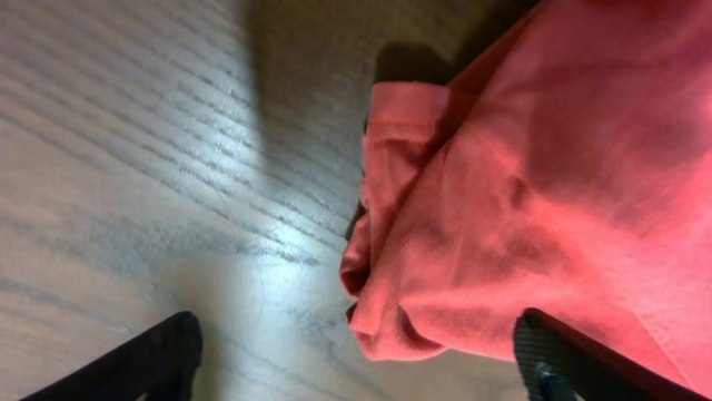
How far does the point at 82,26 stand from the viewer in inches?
4.17

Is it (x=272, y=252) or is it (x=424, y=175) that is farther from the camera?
(x=272, y=252)

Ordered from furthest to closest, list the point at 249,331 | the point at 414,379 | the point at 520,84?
1. the point at 414,379
2. the point at 249,331
3. the point at 520,84

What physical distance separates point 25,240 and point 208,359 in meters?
0.093

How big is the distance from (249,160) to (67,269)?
0.304 feet

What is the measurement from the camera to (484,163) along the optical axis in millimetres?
111

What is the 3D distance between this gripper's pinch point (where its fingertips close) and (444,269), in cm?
4.2

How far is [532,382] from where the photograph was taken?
87 millimetres

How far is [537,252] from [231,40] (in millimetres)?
119

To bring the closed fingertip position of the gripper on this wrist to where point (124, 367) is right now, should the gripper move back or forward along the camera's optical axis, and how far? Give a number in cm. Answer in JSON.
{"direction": "back", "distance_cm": 3.1}

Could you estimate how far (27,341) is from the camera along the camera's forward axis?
0.165 metres

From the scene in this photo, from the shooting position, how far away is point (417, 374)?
194mm

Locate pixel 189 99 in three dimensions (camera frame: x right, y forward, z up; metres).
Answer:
(-0.056, 0.118, 0.033)

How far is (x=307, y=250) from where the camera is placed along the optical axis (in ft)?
0.492

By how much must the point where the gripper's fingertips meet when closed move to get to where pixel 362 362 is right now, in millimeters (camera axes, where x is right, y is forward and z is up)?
(3, 91, -49)

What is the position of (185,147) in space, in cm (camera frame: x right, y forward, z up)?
(-6.1, 12.6, 1.9)

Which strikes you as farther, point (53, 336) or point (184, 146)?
point (53, 336)

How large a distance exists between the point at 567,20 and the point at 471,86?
0.102ft

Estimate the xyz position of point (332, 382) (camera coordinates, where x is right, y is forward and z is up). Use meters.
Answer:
(-0.014, 0.193, -0.097)

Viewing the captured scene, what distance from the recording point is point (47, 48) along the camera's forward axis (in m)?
0.108

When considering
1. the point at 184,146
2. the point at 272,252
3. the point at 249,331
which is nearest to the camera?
the point at 184,146

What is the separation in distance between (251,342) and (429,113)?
13.5 cm

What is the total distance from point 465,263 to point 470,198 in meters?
0.022

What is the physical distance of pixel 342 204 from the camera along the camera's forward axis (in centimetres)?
14.1

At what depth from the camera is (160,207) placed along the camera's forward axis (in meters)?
0.136

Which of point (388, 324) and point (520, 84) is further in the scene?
point (388, 324)

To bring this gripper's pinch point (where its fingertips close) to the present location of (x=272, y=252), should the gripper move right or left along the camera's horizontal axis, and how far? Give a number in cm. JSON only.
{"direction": "left", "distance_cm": 3.5}
